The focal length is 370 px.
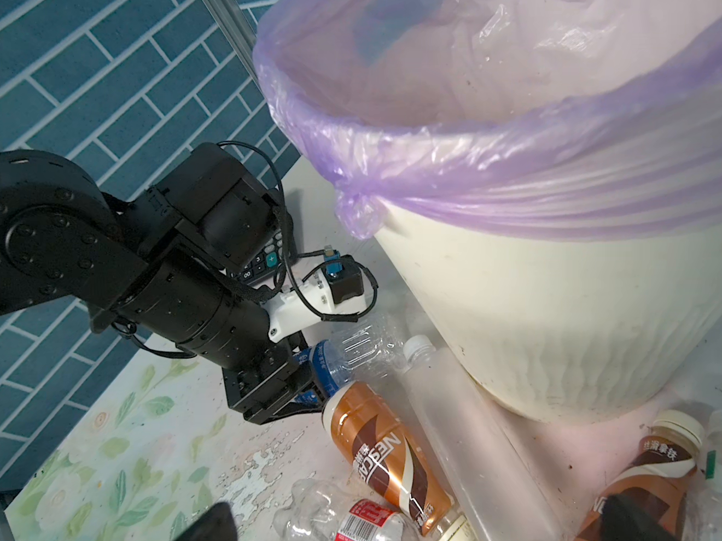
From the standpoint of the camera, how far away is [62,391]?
0.627m

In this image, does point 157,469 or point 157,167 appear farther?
point 157,167

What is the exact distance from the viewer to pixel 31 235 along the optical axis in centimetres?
20.9

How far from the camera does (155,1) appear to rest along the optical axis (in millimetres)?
616

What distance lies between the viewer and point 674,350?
184 mm

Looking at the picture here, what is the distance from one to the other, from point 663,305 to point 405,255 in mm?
115

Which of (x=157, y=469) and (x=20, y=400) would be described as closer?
(x=157, y=469)

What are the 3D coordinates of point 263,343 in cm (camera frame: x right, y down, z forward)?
(-8.0, 6.1, 32.7)

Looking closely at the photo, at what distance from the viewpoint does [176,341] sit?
0.292 m

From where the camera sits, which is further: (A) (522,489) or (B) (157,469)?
(B) (157,469)

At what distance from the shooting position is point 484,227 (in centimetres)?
12.0

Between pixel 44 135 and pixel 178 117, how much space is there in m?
0.170

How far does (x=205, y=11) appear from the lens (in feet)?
2.177

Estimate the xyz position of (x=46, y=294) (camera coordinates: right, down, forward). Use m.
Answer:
(-0.165, 0.014, 0.224)

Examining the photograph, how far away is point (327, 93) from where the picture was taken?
216mm

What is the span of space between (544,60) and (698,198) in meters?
0.259

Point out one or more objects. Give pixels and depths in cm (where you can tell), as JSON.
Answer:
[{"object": "clear bottle", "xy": [362, 346]}, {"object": "brown-labelled bottle", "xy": [641, 475], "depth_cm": 22.4}]

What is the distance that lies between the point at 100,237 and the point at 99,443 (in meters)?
0.463
